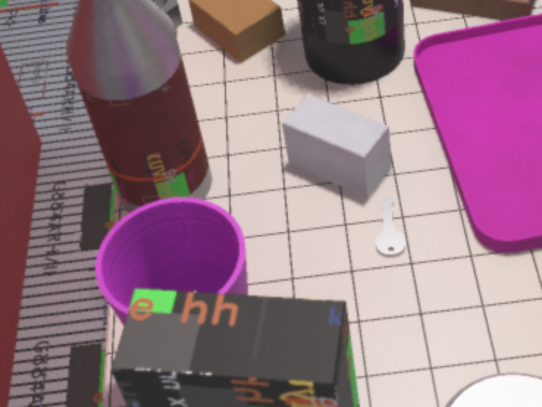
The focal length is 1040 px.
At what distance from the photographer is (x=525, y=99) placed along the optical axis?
72.0cm

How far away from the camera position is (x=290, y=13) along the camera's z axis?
0.815 m

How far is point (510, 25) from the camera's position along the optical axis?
2.503 feet

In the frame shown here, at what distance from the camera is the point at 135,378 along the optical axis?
0.418 m

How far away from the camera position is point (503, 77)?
0.737 metres

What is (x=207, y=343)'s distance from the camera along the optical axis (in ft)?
1.368
